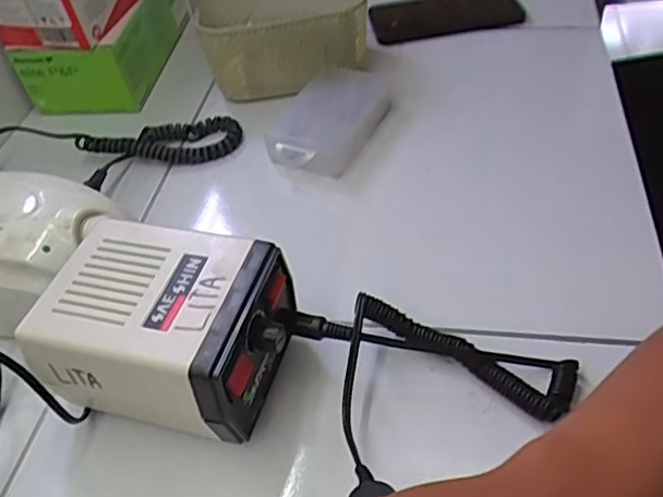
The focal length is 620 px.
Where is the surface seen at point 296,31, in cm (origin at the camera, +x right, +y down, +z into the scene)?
(-3.2, -19.7, 56.4)

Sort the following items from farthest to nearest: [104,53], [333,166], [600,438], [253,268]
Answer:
[104,53]
[333,166]
[253,268]
[600,438]

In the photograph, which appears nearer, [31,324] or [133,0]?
[31,324]

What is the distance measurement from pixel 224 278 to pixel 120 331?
6.2 centimetres

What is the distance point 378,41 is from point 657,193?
887 mm

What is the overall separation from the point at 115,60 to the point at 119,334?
1.193 feet

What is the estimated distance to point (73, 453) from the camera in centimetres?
38.4

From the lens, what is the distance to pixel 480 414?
1.219 ft

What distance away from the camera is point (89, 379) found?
34.6 cm

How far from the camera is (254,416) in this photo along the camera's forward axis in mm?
363

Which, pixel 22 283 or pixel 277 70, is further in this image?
pixel 277 70

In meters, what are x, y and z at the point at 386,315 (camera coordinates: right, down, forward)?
(0.036, 0.044, 0.405)

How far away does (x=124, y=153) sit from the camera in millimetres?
565

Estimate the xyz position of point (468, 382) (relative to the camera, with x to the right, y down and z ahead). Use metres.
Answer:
(0.084, 0.082, 0.383)

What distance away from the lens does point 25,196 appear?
1.428ft

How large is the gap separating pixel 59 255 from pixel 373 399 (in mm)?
226

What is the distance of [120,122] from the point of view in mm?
642

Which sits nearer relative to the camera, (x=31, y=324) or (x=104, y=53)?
(x=31, y=324)

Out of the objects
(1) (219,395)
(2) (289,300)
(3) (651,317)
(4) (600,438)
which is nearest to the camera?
(4) (600,438)

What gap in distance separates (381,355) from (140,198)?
297mm

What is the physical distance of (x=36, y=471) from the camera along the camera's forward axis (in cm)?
37.8

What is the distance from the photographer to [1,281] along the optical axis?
0.412 metres

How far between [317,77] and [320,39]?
0.040 metres
